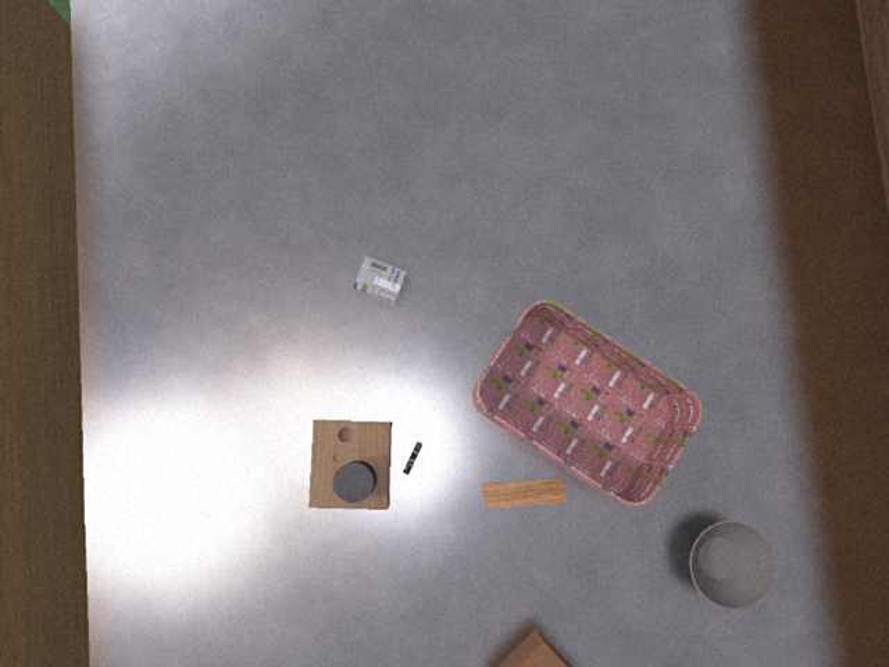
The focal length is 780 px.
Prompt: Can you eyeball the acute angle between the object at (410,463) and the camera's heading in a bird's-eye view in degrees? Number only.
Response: 21

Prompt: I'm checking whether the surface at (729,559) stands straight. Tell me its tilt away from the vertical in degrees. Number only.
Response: 90

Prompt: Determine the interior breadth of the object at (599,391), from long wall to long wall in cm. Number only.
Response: 14.2

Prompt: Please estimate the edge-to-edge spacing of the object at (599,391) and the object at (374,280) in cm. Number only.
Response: 14.1

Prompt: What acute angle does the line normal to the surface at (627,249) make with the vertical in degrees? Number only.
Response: 0

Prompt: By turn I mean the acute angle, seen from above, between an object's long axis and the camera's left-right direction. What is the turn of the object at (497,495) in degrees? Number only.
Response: 4

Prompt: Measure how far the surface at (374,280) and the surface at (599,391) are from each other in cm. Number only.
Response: 31.8

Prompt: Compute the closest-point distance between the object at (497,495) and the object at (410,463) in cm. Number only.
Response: 8.7

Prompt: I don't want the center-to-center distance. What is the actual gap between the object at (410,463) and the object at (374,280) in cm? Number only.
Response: 17.4

